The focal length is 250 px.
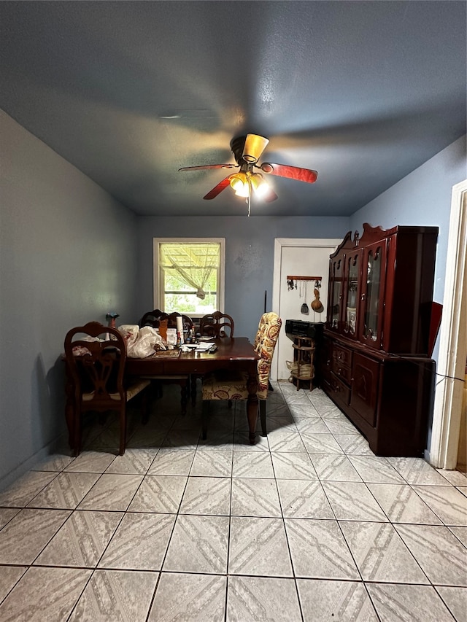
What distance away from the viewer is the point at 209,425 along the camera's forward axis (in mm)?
2430

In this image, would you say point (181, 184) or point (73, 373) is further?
point (181, 184)

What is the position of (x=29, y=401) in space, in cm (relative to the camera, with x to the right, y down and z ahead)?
(-145, 64, 178)

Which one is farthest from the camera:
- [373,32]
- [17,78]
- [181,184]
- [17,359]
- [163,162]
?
[181,184]

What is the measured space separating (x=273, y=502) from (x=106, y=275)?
2.63 m

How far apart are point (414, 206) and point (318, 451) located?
2229mm

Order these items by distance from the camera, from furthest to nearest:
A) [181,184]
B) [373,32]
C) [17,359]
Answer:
[181,184], [17,359], [373,32]

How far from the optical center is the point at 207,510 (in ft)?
4.76

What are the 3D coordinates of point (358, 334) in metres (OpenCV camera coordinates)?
(1.21, 0.23, 2.42)

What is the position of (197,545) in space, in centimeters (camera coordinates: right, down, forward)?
(-18, 117, 124)

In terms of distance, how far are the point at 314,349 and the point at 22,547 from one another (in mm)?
3011

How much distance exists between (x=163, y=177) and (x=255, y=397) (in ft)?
7.17

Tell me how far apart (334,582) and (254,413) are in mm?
1067

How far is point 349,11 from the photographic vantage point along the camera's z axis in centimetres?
95

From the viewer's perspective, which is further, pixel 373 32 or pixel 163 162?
pixel 163 162

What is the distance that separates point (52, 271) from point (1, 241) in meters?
0.45

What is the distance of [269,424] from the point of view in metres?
2.45

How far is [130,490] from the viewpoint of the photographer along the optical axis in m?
1.60

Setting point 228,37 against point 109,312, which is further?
point 109,312

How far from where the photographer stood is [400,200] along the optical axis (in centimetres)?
235

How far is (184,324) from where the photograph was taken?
2.91 m

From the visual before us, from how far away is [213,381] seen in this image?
2207 mm

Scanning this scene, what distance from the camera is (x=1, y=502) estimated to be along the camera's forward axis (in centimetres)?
150
